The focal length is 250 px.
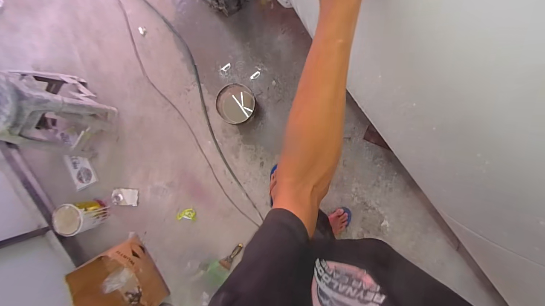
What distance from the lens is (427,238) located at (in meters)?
1.38

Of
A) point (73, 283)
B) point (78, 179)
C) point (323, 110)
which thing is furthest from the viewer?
point (78, 179)

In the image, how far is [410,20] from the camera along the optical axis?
30.4cm

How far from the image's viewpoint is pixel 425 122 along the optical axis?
387mm

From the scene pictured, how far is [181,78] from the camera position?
154.2 centimetres

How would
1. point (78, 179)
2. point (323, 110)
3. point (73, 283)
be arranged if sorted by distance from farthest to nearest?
point (78, 179)
point (73, 283)
point (323, 110)

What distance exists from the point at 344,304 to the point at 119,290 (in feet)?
5.70

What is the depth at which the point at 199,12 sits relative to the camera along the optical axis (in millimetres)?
1522

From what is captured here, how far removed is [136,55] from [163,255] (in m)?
1.26

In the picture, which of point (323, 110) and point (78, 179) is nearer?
point (323, 110)

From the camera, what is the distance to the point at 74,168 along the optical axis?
5.222 ft

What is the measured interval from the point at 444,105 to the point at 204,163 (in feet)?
4.46

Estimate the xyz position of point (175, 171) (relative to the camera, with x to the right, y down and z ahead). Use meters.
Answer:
(-0.588, 0.112, 1.530)

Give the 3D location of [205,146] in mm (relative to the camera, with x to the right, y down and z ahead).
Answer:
(-402, -40, 1529)

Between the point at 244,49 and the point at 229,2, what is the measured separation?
41.1 centimetres

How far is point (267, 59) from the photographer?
1.49m

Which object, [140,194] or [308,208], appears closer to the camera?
[308,208]

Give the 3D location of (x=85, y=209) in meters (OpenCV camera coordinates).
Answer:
(-1.035, 0.316, 1.406)

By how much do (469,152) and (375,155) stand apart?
1.12m

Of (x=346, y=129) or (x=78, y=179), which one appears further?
(x=78, y=179)

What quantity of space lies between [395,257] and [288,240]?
325 millimetres

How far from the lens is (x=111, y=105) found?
1644 millimetres

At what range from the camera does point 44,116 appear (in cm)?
153.0
